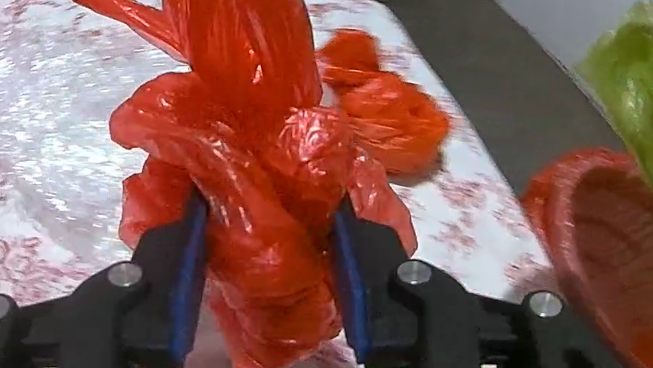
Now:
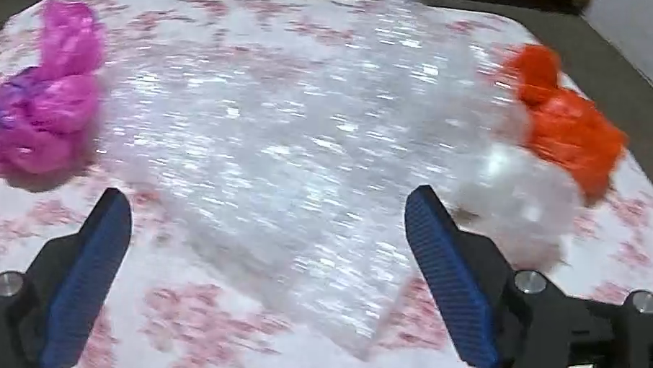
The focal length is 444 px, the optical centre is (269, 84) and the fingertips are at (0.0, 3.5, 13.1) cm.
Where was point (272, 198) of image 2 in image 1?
[82, 165]
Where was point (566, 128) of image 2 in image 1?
[379, 110]
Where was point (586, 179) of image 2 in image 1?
[398, 158]
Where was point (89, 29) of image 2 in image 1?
out of view
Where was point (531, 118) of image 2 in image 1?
[339, 99]
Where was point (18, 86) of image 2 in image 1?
out of view
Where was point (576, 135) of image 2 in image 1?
[392, 116]
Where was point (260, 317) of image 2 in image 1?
[69, 264]
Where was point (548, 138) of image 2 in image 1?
[360, 119]
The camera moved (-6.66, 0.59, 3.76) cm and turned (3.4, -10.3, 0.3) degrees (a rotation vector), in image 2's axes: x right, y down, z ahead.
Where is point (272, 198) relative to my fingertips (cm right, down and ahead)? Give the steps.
Match in image 1: (82, 165)
Lens distortion: too large to triangulate
Estimated depth ≈ 24.4 cm
Right of the camera ≈ 0.1 cm
Down from the camera ≈ 6.5 cm
Offset = (right, down, depth) − fingertips = (0.1, 6.5, 24.4) − (0.0, 3.5, 13.1) = (0.1, 3.0, 11.3) cm
Is that point where the fingertips would close? no
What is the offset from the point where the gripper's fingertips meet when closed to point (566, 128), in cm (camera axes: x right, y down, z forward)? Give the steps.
Match in image 1: (379, 110)
Lens distortion: too large to triangulate
Estimated depth ≈ 24.0 cm
Right of the camera ≈ 19.3 cm
Down from the camera ≈ 2.9 cm
Offset = (right, down, depth) − fingertips = (19.3, 2.9, 24.0) − (0.0, 3.5, 13.1) = (19.3, -0.6, 10.9) cm
Is that point where the fingertips would close? no
